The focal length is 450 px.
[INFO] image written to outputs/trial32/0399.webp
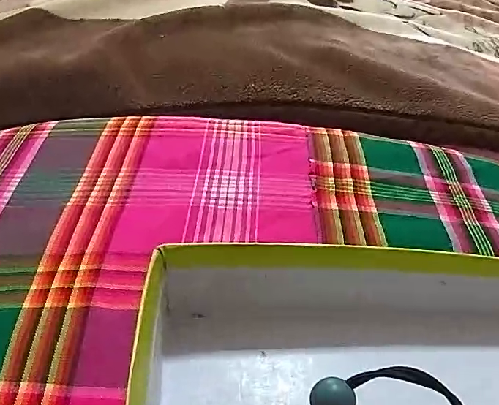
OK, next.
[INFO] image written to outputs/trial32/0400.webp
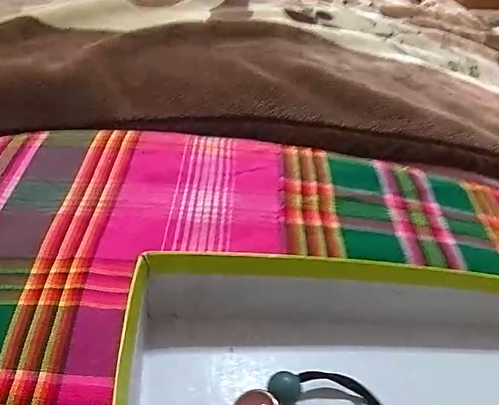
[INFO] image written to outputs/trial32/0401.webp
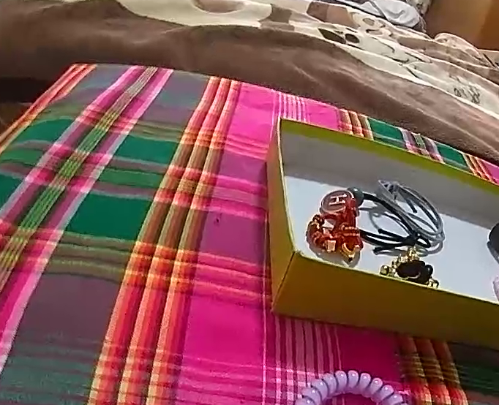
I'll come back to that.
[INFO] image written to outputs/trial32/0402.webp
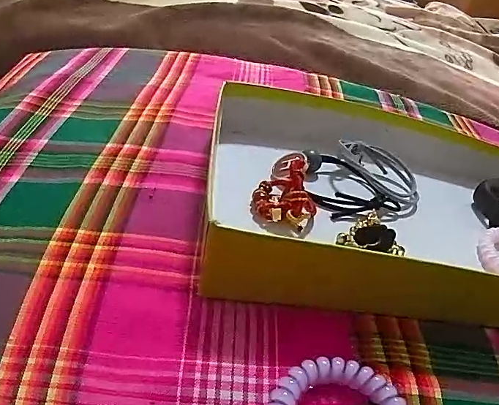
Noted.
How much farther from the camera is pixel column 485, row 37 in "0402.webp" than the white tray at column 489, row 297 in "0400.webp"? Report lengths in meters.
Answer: 1.089
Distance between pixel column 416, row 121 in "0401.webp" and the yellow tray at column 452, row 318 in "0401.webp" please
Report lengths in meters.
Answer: 0.643
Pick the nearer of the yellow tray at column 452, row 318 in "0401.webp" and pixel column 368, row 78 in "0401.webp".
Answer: yellow tray at column 452, row 318 in "0401.webp"
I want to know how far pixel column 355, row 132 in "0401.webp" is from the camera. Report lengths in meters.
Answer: 0.409
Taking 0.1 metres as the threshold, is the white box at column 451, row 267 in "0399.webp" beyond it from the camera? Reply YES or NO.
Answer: YES
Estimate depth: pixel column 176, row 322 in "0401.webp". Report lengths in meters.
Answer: 0.178
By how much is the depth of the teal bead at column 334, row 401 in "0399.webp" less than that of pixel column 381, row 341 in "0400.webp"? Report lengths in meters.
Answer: 0.066
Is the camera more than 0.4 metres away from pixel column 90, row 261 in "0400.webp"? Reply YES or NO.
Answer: NO
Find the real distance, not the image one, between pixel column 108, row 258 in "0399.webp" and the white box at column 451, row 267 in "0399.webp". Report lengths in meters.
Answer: 0.141
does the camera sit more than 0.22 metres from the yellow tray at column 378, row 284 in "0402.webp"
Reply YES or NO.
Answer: NO
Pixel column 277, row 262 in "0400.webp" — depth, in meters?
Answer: 0.178
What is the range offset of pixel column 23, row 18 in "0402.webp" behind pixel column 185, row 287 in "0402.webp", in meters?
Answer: 0.473
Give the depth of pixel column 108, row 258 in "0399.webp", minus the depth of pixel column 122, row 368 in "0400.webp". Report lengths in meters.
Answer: 0.059
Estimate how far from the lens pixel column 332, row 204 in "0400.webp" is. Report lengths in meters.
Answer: 0.271
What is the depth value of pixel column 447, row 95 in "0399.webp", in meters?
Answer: 0.587
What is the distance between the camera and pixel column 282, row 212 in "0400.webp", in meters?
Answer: 0.257
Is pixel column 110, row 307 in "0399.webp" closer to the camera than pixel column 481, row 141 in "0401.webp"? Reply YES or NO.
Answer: YES
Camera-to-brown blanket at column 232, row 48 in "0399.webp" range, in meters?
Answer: 0.595
